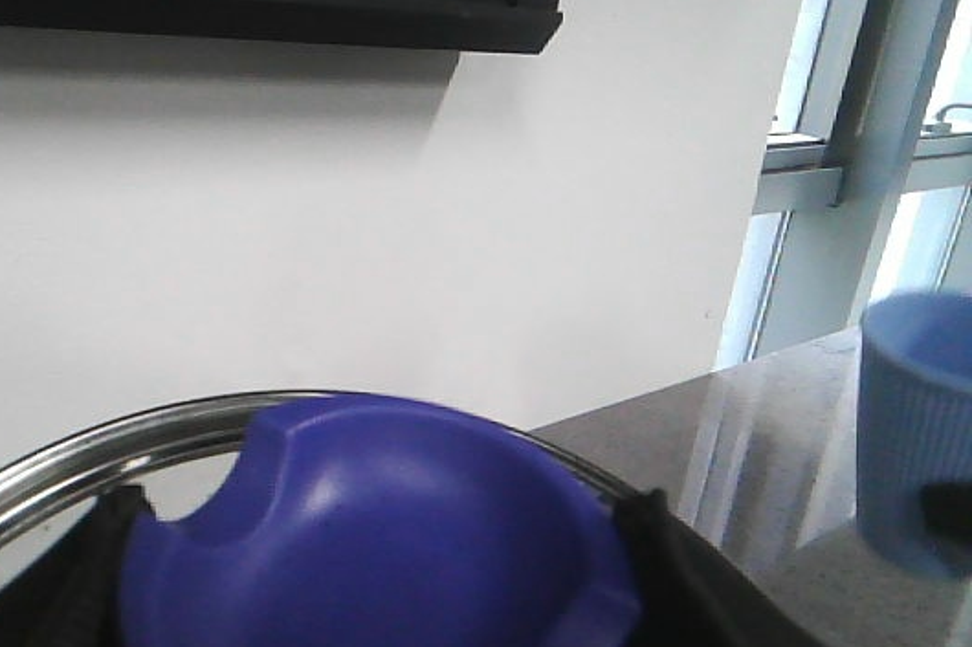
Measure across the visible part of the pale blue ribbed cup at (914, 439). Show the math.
True size ≈ 12.4 cm
Edges: (914, 294), (914, 570)
Apparent size = 570 - 294 = 276 px
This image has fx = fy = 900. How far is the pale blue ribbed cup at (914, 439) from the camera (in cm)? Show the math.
Depth = focal length * true size / apparent size = 900 * 12.4 / 276 = 40.4 cm
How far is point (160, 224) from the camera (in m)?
0.466
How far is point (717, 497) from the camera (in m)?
0.669
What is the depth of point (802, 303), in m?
1.659
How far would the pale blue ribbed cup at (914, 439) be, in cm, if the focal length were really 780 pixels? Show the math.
Depth = focal length * true size / apparent size = 780 * 12.4 / 276 = 35.0 cm
